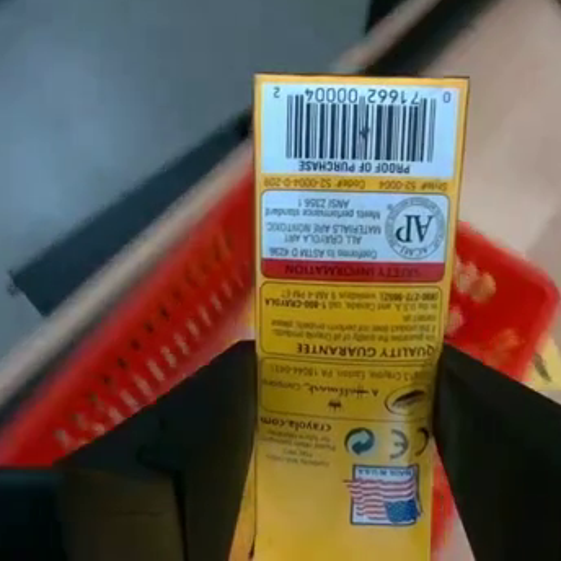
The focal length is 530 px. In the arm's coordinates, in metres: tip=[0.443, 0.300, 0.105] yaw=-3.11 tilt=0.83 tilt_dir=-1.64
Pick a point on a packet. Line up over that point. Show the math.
Packet: pixel (359, 253)
Spot straight below the gripper: (340, 365)
Error right in the picture ≈ -0.001 m
Error up in the picture ≈ 0.012 m
Picture right, in the arm's axes = (cos(yaw), sin(yaw)) = (cos(-3.11), sin(-3.11)) = (-1.000, -0.032)
Picture up, in the arm's axes = (-sin(yaw), cos(yaw)) = (0.032, -1.000)
Move = error right * picture right + error up * picture up = -0.001 * (-1.000, -0.032) + 0.012 * (0.032, -1.000) = (0.001, -0.012) m
New position = tip + move = (0.443, 0.300) + (0.001, -0.012) = (0.444, 0.288) m
Distance to move = sqrt(0.001^2 + (-0.012)^2) = 0.012 m
Lined up before moving (within 0.02 m)? 0.012 < 0.02, so yes
